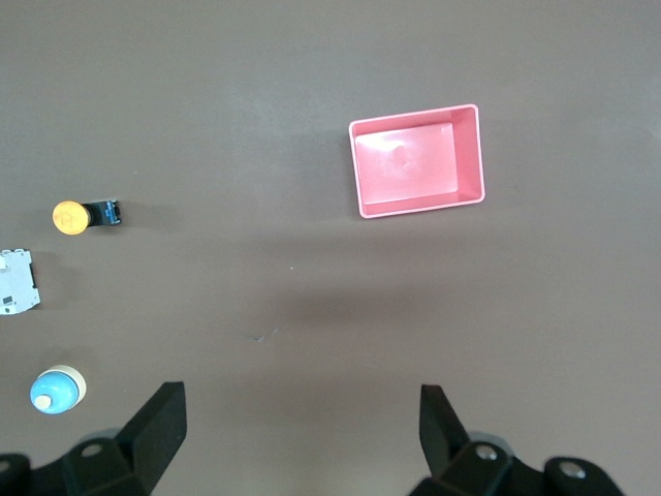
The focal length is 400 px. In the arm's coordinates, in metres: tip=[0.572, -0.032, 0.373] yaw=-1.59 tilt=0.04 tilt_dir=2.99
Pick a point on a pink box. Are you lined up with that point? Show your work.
Pink box: at (416, 159)
Going straight down, the gripper lands at: (323, 251)
Gap right in the picture ≈ 0.122 m
Gap up in the picture ≈ 0.118 m
Picture right, in the arm's axes = (cos(yaw), sin(yaw)) = (cos(-1.59), sin(-1.59)) = (-0.019, -1.000)
Picture up, in the arm's axes = (-sin(yaw), cos(yaw)) = (1.000, -0.019)
Move = gap right × picture right + gap up × picture up = 0.122 × (-0.019, -1.000) + 0.118 × (1.000, -0.019) = (0.116, -0.124) m
Target = tip + move = (0.572, -0.032) + (0.116, -0.124) = (0.688, -0.156) m
Length of the move = √(0.116² + (-0.124)²) = 0.170 m
Lined up (within 0.02 m)? 0.170 ≥ 0.02, so no
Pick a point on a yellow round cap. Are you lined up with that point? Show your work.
Yellow round cap: at (72, 219)
Going straight down, the gripper lands at: (323, 251)
Gap right in the picture ≈ -0.283 m
Gap up in the picture ≈ 0.054 m
Picture right, in the arm's axes = (cos(yaw), sin(yaw)) = (cos(-1.59), sin(-1.59)) = (-0.019, -1.000)
Picture up, in the arm's axes = (-sin(yaw), cos(yaw)) = (1.000, -0.019)
Move = gap right × picture right + gap up × picture up = -0.283 × (-0.019, -1.000) + 0.054 × (1.000, -0.019) = (0.059, 0.282) m
Target = tip + move = (0.572, -0.032) + (0.059, 0.282) = (0.631, 0.250) m
Length of the move = √(0.059² + 0.282²) = 0.288 m
Lined up (within 0.02 m)? 0.288 ≥ 0.02, so no
